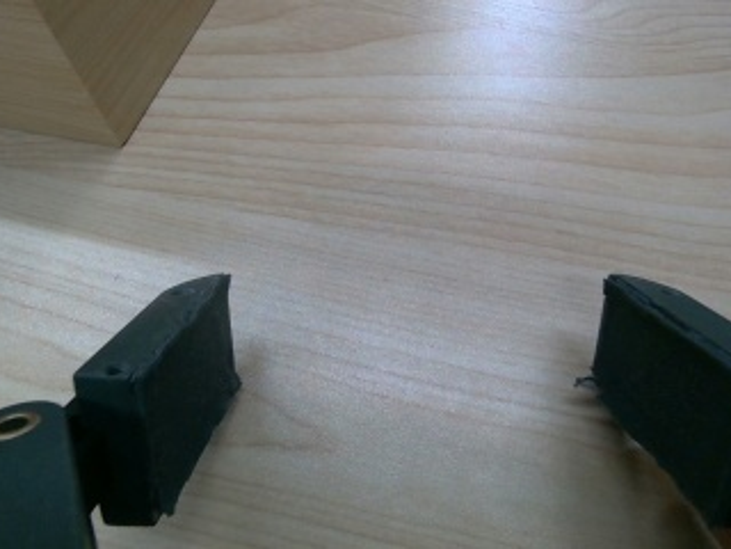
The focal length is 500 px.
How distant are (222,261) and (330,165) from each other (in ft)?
0.126

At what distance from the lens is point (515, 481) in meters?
0.093

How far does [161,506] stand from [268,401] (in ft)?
0.121

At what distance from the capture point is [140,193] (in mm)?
128

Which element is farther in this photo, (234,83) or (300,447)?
(234,83)

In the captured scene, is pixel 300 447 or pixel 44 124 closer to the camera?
pixel 300 447

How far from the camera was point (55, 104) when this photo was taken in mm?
126

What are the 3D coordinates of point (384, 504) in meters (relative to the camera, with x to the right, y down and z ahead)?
(0.004, 0.043, 0.092)

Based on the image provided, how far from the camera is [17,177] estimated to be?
0.432 feet

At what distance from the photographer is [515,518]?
0.090 meters

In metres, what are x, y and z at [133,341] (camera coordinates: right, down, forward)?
(-0.031, 0.009, 0.067)

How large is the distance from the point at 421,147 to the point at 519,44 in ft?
0.178

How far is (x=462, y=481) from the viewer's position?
0.094m

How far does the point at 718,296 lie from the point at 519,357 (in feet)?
0.164

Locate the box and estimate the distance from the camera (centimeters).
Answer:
[51,60], 11.3 centimeters

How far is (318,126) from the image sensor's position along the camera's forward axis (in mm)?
139

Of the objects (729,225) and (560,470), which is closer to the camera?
(560,470)

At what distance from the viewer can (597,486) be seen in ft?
0.304
